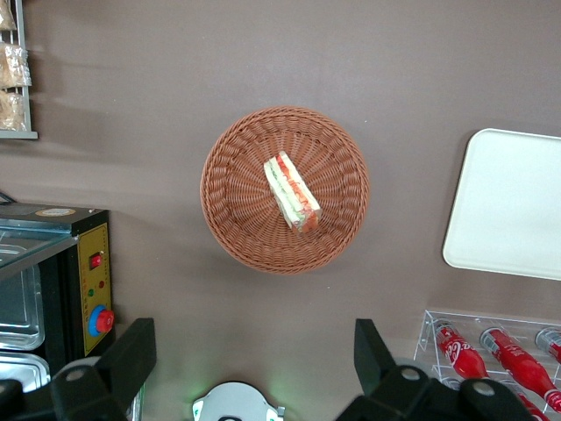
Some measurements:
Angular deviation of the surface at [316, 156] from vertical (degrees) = 89
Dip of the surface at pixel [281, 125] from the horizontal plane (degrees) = 51
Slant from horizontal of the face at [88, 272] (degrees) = 90
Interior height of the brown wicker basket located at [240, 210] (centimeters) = 4.7
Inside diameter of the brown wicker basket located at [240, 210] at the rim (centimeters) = 27.6
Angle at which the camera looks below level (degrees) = 78
